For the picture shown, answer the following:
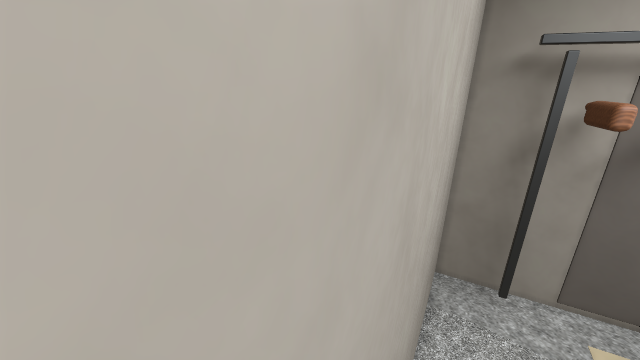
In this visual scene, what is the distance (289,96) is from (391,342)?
55.7cm

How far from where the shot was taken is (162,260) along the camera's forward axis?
7.1 centimetres

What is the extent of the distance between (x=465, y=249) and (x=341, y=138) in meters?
2.41

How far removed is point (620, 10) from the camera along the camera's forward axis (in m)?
1.51

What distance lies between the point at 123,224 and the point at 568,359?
2400 millimetres

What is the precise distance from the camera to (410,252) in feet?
1.80

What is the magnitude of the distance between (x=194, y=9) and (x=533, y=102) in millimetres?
2222

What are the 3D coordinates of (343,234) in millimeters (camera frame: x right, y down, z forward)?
(15, 35, 187)

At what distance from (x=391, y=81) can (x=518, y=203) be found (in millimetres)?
2191

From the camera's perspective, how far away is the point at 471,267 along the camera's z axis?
88.50 inches

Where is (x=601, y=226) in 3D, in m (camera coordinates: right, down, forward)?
(1.733, 0.286, 1.791)

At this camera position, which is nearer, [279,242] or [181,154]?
[181,154]

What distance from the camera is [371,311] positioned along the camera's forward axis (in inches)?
12.38

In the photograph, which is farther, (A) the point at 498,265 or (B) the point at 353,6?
(A) the point at 498,265

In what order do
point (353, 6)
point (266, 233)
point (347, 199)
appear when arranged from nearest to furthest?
point (266, 233) < point (353, 6) < point (347, 199)

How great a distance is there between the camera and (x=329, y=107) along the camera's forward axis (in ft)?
0.45

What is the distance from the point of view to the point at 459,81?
0.92 m

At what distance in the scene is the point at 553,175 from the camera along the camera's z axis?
1.84 meters

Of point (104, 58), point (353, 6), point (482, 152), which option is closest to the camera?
point (104, 58)

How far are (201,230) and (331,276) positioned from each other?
0.12 metres

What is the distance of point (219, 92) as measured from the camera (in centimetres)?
7.7

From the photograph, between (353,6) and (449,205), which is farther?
(449,205)

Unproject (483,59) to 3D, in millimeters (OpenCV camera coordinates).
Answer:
(1035, -763, 1842)
